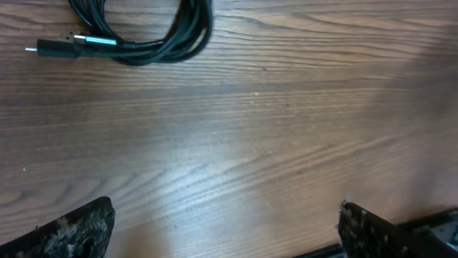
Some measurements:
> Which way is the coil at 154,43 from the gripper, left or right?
Left.
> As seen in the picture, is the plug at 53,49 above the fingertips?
Yes.
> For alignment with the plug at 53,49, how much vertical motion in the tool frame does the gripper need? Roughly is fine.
Up: 5 cm.
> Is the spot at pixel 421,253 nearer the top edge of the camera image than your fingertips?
No.
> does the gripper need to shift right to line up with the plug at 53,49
No.
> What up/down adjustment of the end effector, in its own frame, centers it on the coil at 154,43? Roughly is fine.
Up: 5 cm.
